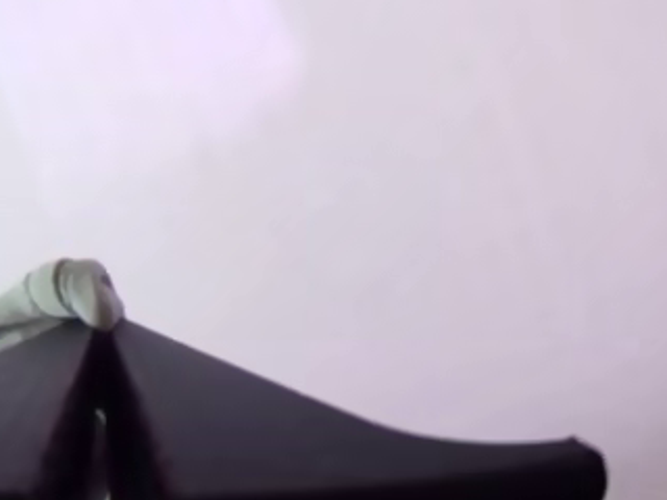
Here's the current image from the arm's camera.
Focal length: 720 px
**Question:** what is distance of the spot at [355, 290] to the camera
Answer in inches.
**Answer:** Approx. 24.6 in.

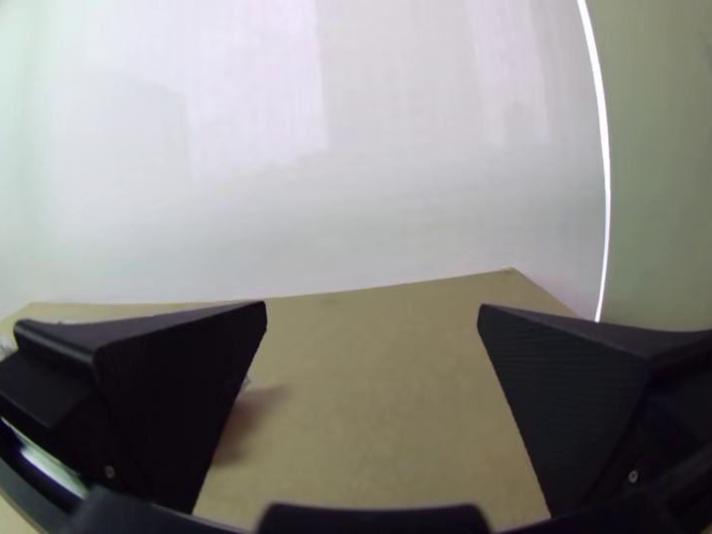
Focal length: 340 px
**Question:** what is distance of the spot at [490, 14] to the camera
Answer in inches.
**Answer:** Approx. 18.1 in.

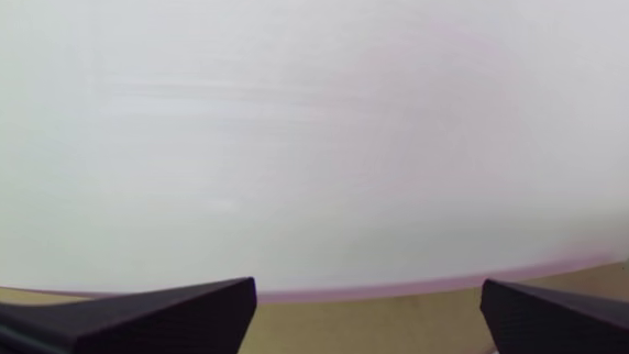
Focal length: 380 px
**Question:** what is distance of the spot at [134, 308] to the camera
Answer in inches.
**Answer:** Approx. 2.5 in.

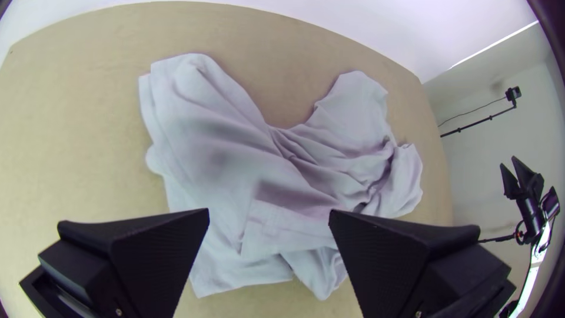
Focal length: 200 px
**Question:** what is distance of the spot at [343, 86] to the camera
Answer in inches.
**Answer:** Approx. 11.7 in.

